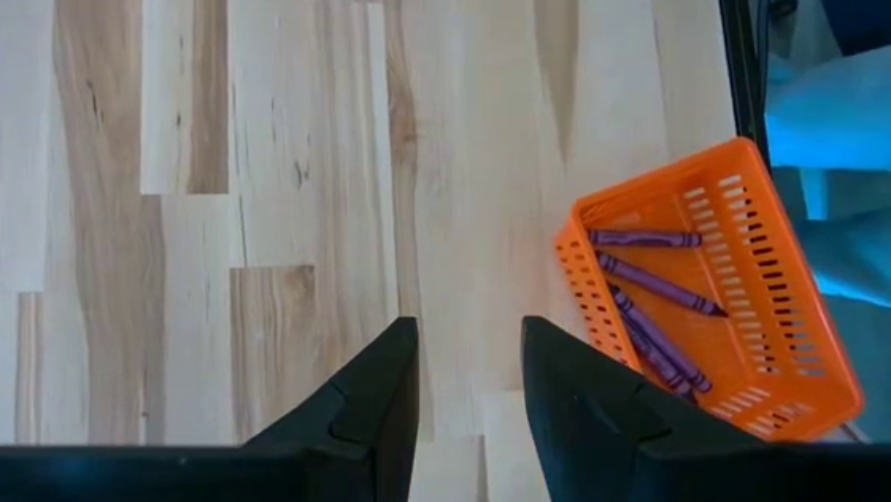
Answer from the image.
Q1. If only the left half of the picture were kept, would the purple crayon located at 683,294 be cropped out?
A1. Yes.

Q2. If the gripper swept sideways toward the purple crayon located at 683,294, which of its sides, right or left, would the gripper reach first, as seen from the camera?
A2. Left.

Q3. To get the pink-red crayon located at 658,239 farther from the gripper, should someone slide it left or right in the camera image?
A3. Right.

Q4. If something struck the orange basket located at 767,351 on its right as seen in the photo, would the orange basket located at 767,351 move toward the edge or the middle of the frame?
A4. The middle.

